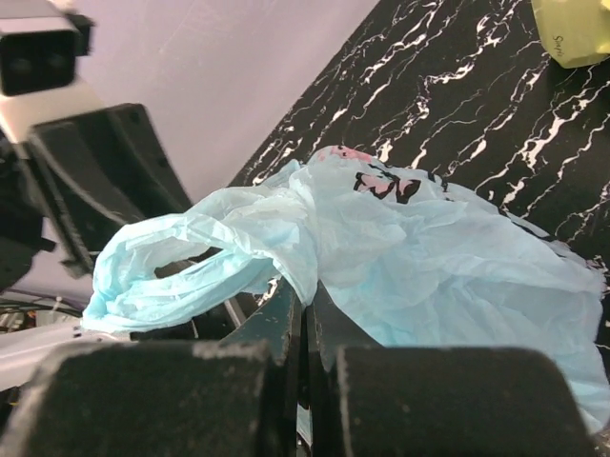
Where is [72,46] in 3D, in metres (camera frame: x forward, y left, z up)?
(0.200, 0.128, 0.101)

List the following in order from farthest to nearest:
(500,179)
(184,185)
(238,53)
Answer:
(184,185) → (238,53) → (500,179)

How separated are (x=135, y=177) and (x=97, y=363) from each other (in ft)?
0.693

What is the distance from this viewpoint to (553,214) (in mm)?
376

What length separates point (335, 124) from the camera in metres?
0.605

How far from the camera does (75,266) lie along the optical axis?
0.232 metres

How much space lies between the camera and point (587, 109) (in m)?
0.390

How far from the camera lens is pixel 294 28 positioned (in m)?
0.663

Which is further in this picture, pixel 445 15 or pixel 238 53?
pixel 238 53

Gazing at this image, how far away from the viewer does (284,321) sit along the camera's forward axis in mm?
93

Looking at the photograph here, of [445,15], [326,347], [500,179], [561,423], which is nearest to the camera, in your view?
[561,423]

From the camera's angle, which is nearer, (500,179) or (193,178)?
(500,179)

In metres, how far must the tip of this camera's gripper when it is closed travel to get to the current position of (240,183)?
0.576

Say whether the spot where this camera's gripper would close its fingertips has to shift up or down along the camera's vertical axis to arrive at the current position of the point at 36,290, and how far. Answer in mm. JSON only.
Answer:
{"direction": "down", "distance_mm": 94}

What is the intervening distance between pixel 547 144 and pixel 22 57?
0.459m

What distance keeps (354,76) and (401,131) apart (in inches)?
6.34

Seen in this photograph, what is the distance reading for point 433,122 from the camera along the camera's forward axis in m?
0.496

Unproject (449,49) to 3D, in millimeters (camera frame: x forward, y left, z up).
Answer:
(521, -198, 257)

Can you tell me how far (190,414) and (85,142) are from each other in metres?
0.222

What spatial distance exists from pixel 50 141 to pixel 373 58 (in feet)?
1.733

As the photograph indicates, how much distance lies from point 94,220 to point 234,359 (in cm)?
22.9

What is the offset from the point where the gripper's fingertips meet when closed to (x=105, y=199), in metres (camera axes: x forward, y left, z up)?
(0.060, 0.113, 0.038)

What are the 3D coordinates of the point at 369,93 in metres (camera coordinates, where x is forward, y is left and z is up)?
(0.582, -0.095, 0.217)

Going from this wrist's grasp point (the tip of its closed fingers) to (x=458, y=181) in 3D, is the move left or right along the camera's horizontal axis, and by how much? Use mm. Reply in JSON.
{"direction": "right", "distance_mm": 182}

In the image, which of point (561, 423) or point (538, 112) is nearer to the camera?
point (561, 423)

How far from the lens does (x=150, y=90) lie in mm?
611

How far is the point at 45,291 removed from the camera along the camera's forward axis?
0.727 meters
